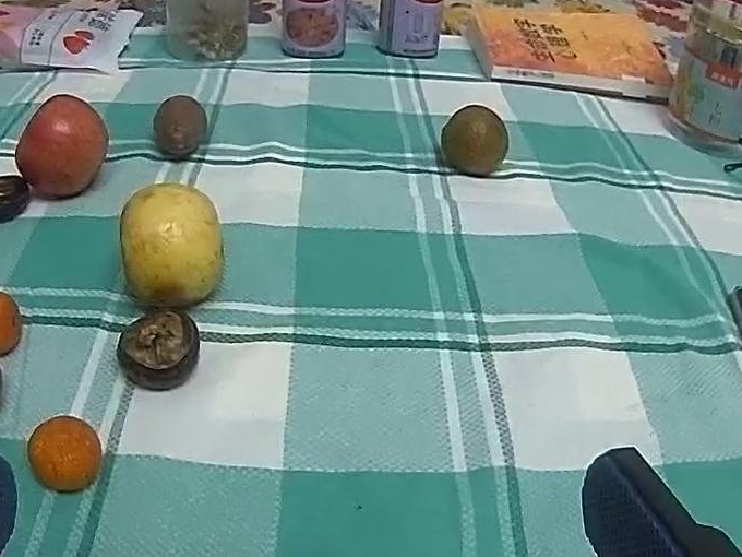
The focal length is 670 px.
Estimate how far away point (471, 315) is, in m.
0.35
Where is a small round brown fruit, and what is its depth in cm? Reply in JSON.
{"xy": [178, 126], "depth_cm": 46.4}
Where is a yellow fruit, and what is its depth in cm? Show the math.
Pixel: (172, 244)
Edge pixels: (171, 184), (171, 306)
Apparent size = 306 − 184 = 122 px
Physical size ≈ 6.1 cm
Distance from the camera = focal length × physical size / apparent size = 670 × 6.1 / 122 = 33.5 cm
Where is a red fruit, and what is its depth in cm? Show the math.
Pixel: (63, 145)
Edge pixels: (38, 191), (86, 104)
Apparent size = √((86 − 38)² + (191 − 104)²) = 99 px
Physical size ≈ 6.5 cm
Distance from the camera = focal length × physical size / apparent size = 670 × 6.5 / 99 = 44.0 cm
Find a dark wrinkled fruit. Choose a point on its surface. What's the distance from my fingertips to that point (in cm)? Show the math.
Where the fingertips would meet: at (299, 444), depth ≈ 12.9 cm
Dark wrinkled fruit: at (160, 347), depth ≈ 30.2 cm
Forward = object depth − fingertip depth = 30.2 − 12.9 = 17.3 cm
Right of the fingertips ≈ -6.2 cm
Down from the fingertips ≈ 0.4 cm
Distance = √(forward² + right² + down²) = √(17.3² + (-6.2)² + 0.4²) = 18.4 cm
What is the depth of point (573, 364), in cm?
32.2
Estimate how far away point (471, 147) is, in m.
0.45
